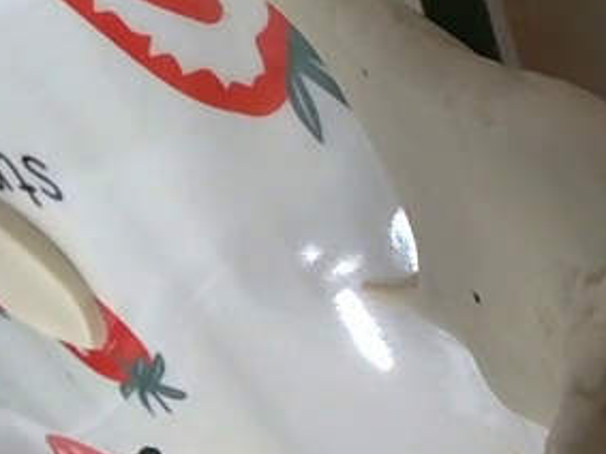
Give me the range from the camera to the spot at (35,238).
222 millimetres.
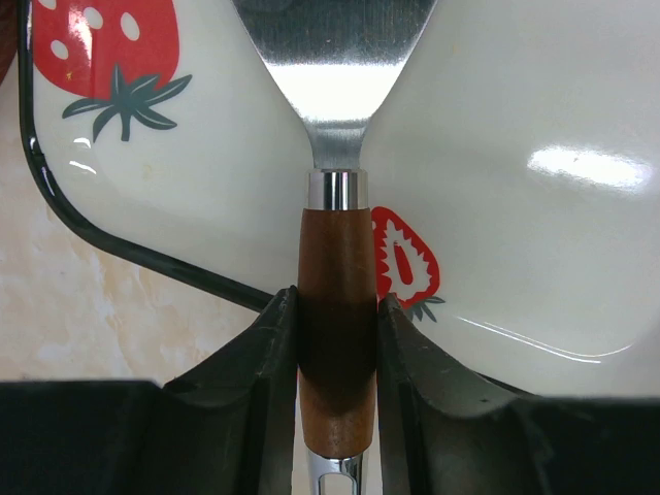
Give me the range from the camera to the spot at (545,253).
146 millimetres.
